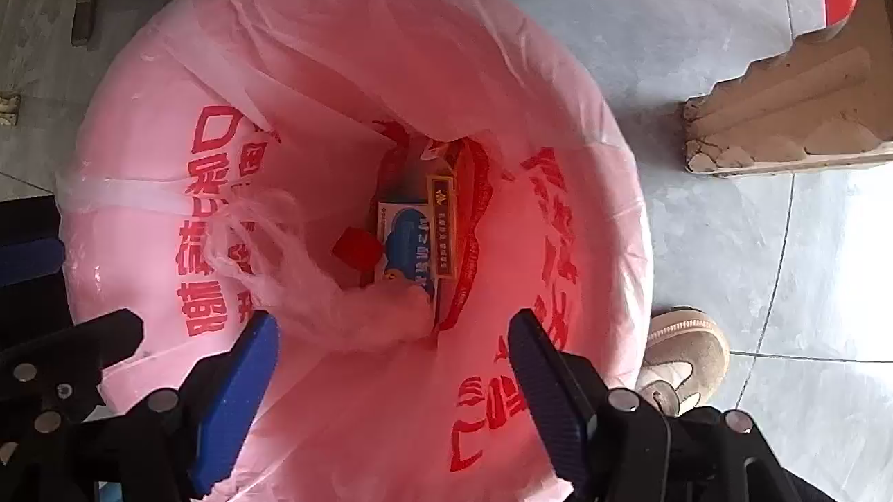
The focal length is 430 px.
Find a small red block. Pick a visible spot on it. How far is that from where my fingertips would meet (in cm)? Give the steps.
Where the fingertips would meet: at (395, 326), depth: about 12.9 cm
Small red block: at (354, 248), depth: about 37.8 cm
Forward = object depth - fingertip depth = 37.8 - 12.9 = 24.9 cm
Right of the fingertips: about -3.4 cm
Down from the fingertips: about -0.1 cm
Distance = sqrt(forward^2 + right^2 + down^2) = sqrt(24.9^2 + (-3.4)^2 + (-0.1)^2) = 25.1 cm
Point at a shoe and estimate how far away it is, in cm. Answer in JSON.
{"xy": [685, 354], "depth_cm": 28.0}
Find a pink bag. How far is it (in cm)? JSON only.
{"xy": [328, 19], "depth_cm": 16.4}
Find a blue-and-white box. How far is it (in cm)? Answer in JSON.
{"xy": [408, 244], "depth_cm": 37.9}
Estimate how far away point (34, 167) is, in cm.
61.2
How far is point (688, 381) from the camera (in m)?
0.267
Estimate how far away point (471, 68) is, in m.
0.151
